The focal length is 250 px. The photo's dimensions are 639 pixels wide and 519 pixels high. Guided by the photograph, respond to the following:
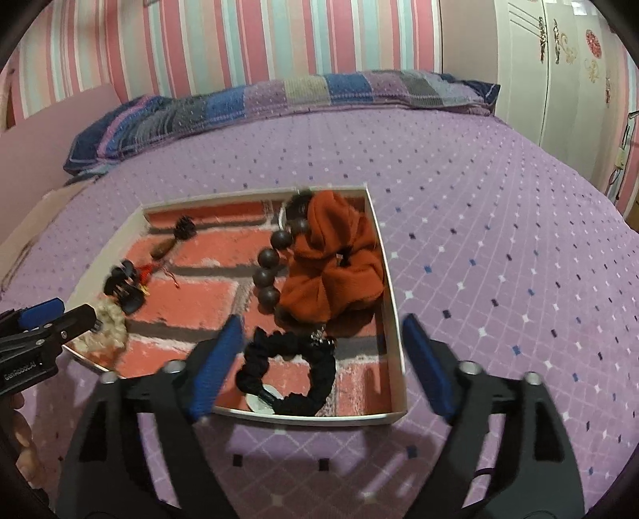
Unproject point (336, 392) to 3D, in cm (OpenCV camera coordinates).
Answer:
(1.2, 9.2, 14.6)

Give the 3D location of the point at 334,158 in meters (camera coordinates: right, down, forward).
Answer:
(0.029, -0.175, 0.428)

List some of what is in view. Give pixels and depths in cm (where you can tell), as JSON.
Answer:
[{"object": "cream scrunchie", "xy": [106, 323]}, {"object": "white-rimmed tray", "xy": [393, 319], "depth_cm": 15.2}, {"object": "black scrunchie", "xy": [288, 375], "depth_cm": 15.8}, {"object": "orange scrunchie", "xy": [332, 272], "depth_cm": 15.8}]

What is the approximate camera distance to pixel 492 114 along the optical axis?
0.82 meters

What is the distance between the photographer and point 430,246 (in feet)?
0.80

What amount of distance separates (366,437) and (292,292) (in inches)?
4.33

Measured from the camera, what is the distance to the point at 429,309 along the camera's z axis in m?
0.19

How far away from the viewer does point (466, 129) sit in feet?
1.98

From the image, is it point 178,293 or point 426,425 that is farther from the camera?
point 178,293

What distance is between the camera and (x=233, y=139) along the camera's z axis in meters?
0.64

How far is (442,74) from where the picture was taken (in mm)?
1047

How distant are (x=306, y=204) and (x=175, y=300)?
171 mm

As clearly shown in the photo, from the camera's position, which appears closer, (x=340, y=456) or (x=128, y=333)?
(x=340, y=456)

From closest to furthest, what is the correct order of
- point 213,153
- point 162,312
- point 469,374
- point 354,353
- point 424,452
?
point 469,374
point 424,452
point 354,353
point 162,312
point 213,153

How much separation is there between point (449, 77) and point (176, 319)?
1637mm

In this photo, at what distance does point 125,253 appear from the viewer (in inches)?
10.76

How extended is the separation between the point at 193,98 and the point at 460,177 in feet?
4.42

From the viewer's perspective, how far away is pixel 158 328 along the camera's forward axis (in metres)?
0.19
